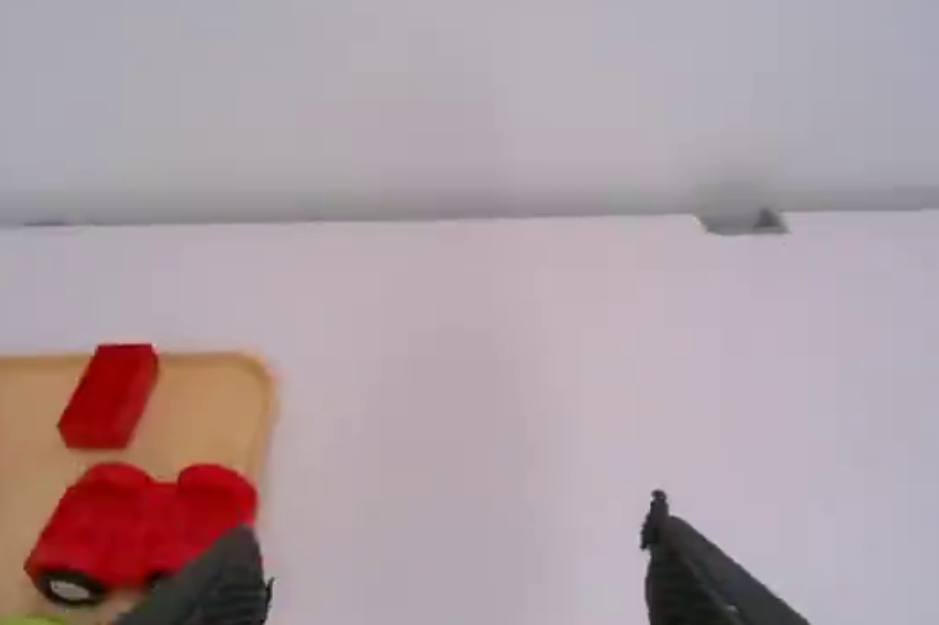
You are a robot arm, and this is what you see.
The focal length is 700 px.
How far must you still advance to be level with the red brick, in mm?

around 251 mm

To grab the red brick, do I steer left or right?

left

